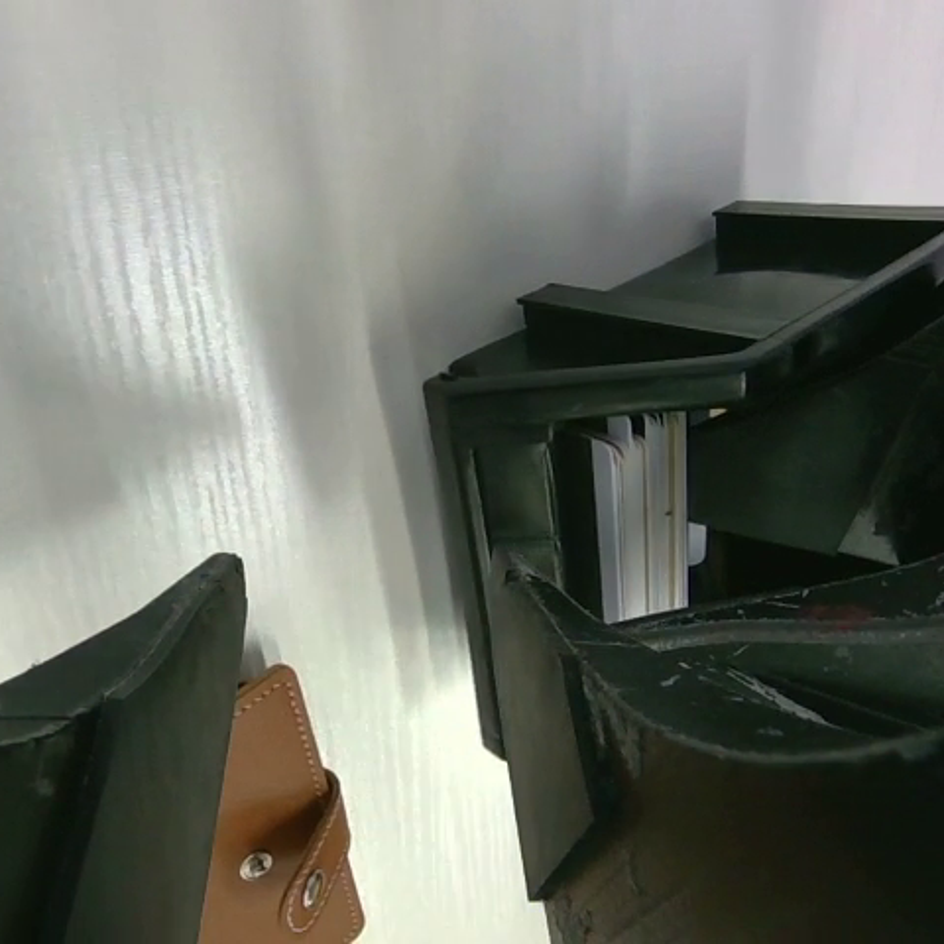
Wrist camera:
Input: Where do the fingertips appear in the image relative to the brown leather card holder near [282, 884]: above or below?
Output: above
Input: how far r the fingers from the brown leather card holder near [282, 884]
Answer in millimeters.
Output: 105
